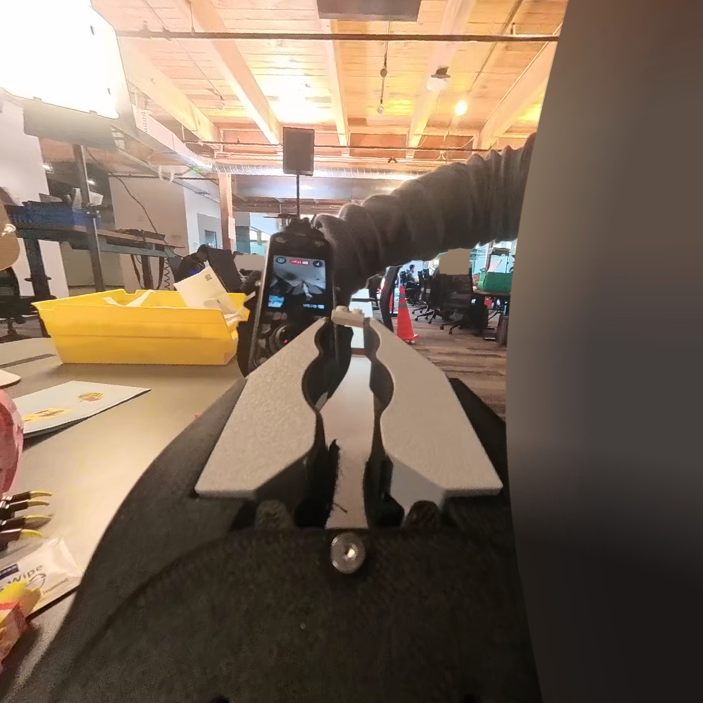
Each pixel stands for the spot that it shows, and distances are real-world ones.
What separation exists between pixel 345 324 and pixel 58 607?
0.194 m

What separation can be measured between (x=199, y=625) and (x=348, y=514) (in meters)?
0.182

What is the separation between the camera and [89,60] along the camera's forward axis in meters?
0.641

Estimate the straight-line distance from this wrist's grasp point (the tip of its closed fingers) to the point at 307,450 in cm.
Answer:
9.0

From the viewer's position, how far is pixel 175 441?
0.243 feet

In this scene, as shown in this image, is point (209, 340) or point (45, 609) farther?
point (209, 340)

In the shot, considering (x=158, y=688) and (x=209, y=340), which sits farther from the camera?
(x=209, y=340)

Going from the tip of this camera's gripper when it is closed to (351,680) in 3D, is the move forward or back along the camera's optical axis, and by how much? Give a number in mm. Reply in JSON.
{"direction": "back", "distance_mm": 114}

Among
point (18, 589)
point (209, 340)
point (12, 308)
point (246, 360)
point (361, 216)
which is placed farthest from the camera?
point (12, 308)

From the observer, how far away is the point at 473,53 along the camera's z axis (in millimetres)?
3444

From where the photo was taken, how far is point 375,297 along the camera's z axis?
2.917m

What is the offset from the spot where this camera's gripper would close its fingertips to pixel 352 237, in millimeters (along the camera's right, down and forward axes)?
(1, -108, 165)

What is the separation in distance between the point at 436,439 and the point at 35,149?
6823mm

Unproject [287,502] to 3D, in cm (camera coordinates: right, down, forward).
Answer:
(-1.5, 3.5, 6.8)

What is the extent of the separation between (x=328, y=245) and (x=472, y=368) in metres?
2.988

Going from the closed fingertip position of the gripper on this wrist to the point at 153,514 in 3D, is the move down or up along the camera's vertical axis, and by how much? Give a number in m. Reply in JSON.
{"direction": "down", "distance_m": 0.048}

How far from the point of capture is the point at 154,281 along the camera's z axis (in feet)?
11.961

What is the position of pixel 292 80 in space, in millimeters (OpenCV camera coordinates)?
(-824, -3772, 4108)

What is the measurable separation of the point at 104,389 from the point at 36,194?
6079 mm

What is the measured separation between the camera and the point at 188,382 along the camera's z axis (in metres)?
0.438

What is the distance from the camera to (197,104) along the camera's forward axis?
482.1 centimetres

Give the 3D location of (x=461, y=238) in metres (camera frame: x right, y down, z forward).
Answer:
(0.130, -0.134, 0.350)

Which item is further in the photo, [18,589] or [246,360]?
[246,360]

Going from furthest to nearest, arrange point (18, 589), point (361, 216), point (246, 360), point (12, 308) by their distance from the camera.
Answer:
point (12, 308)
point (361, 216)
point (246, 360)
point (18, 589)

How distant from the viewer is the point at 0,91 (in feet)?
2.151

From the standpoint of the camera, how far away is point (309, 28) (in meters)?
3.231

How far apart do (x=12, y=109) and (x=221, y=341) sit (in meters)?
6.319
